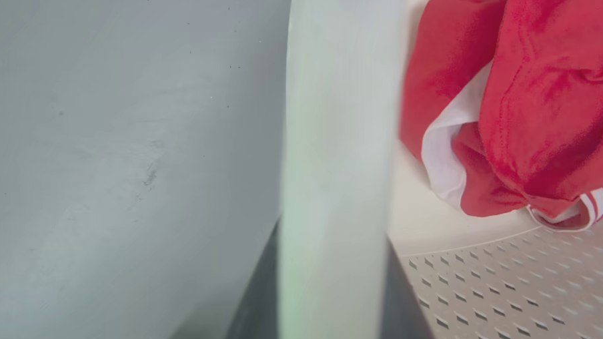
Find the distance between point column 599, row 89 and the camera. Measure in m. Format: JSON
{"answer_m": 0.156}
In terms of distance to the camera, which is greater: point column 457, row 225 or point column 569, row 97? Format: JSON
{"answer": "point column 457, row 225"}
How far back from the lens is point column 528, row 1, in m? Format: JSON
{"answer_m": 0.150}
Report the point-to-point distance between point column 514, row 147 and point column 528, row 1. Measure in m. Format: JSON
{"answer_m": 0.078}
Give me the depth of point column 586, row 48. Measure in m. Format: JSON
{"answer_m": 0.147}
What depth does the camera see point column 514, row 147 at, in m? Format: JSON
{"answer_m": 0.170}
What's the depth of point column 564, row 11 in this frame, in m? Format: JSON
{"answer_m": 0.141}
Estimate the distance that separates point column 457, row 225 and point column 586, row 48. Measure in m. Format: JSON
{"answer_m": 0.138}
